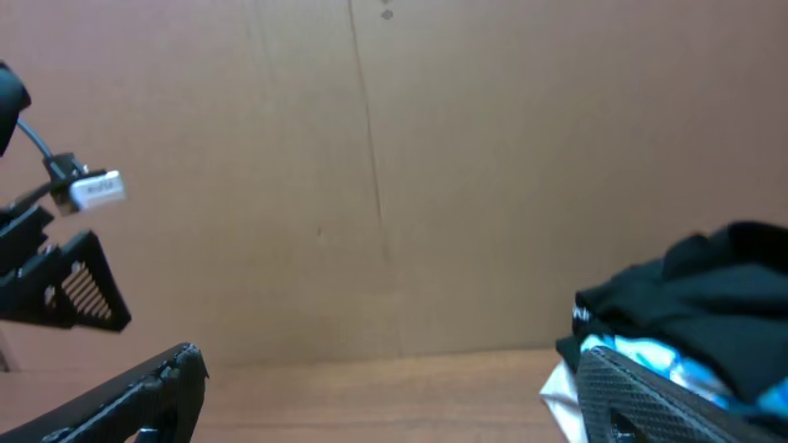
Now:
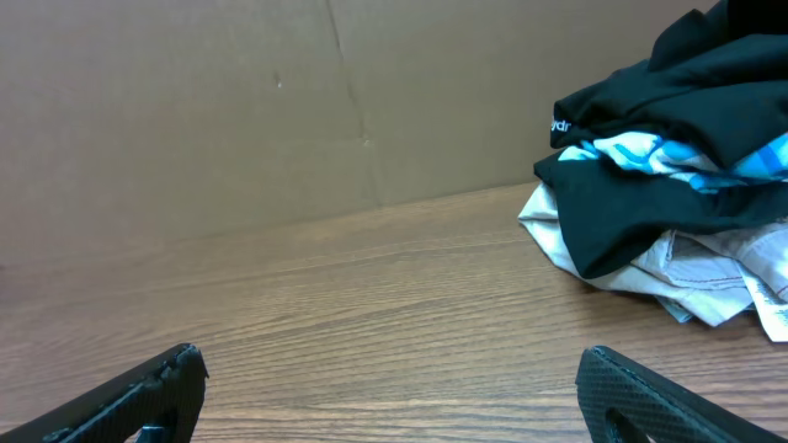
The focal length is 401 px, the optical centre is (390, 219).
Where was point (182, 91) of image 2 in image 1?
[234, 233]
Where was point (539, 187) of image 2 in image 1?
[561, 365]
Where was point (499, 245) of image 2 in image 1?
[521, 423]
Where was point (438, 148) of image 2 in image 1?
[462, 307]
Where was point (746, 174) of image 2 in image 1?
[769, 408]
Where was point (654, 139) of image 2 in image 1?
[673, 357]
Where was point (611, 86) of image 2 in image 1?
[628, 291]
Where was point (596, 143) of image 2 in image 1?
[618, 343]
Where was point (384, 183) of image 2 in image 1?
[407, 335]
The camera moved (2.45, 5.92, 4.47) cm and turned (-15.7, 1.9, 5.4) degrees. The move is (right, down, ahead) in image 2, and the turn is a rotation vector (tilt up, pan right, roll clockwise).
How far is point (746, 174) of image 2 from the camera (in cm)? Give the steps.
In image 1: (769, 408)
Lens distortion: small
Corrected for the turn = (769, 408) rotated by (15.7, -1.9, -5.4) degrees = (729, 252)
Disparity in y = 252 - 174 = 78 px
Pixels from centre = 252 - 219 = 33 px
Depth = (focal length * move down - pixels from centre * move ahead) / disparity = (401 * 5.92 - 33 * 4.47) / 78 = (2373.92 - 147.51) / 78 = 2226.41 / 78 = 28.5 cm
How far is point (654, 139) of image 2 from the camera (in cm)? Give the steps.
In image 1: (673, 357)
Lens distortion: small
Corrected for the turn = (673, 357) rotated by (15.7, -1.9, -5.4) degrees = (648, 216)
Disparity in y = 216 - 139 = 77 px
Pixels from centre = 216 - 219 = -3 px
Depth = (focal length * move down - pixels from centre * move ahead) / disparity = (401 * 5.92 - (-3) * 4.47) / 77 = (2373.92 - (-13.41)) / 77 = 2387.33 / 77 = 31.0 cm
